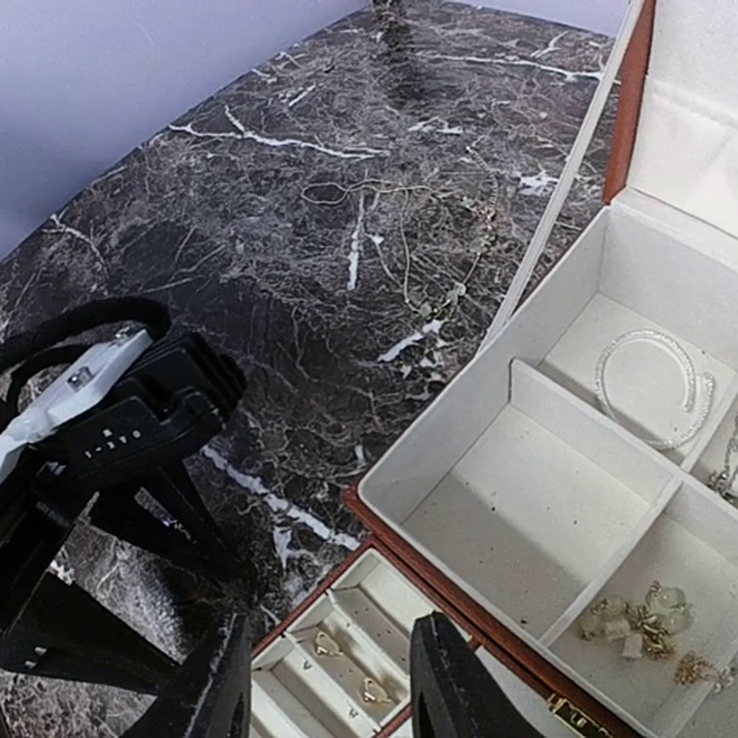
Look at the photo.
Operator: What lateral offset separates the lid from the gripper's fingertips? Use a full sentence.
Robot: The off-center distance of the lid from the gripper centerline is 0.163 m right.
Operator: Find the gripper-frame vertical offset from the pointing axis to the lid. Use a full sentence.
Robot: In the gripper's frame, the lid sits relative to its pointing line, up or down, at 0.100 m up.
Operator: Going 0.06 m along the direction the fingers point: short of the lid still? True or false?
Robot: True.
